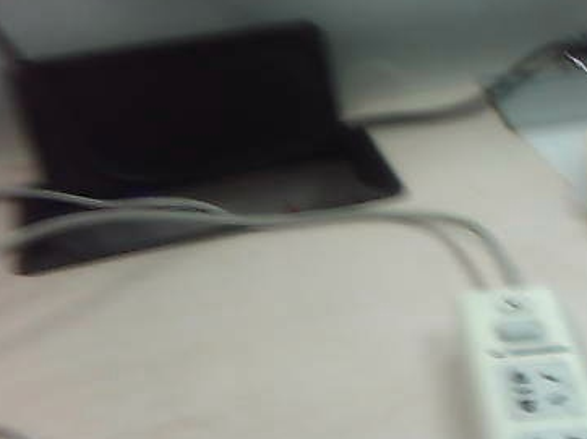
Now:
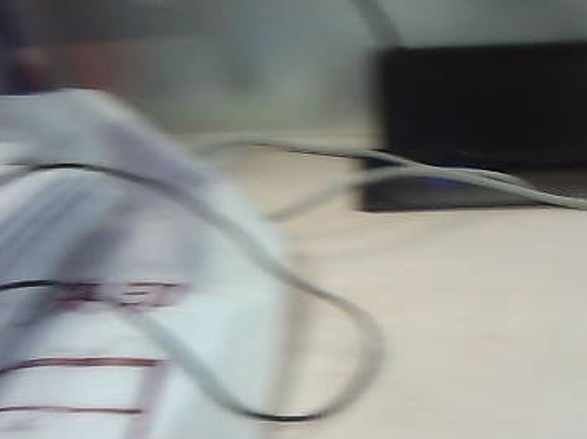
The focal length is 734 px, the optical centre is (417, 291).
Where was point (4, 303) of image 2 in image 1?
out of view
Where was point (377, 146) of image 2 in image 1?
[33, 182]
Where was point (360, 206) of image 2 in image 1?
[20, 269]
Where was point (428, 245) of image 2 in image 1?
[108, 308]
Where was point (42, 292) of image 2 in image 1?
out of view
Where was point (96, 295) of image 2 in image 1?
out of view
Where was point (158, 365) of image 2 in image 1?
out of view
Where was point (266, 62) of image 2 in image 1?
out of view
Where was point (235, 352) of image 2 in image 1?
out of view
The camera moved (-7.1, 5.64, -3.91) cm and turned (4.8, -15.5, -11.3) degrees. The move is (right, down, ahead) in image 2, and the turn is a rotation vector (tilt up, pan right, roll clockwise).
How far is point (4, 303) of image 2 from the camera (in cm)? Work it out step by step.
Same point in image 1: out of view, so can't triangulate
Depth by eye: about 37.5 cm
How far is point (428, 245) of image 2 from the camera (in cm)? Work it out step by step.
Same point in image 1: (108, 308)
Lens distortion: small
With the camera's turn undone = (108, 308) rotated by (-4.8, 15.5, 11.3) degrees = (318, 328)
Disparity in x = 318 - 428 = -110 px
Pixels from centre = 318 - 417 = -99 px
Depth = (focal length * move right - pixels from centre * move ahead) / disparity = (734 * (-7.1) - (-99) * (-3.91)) / (-110) = (-5211.4 - 387.09) / (-110) = -5598.49 / (-110) = 50.9 cm
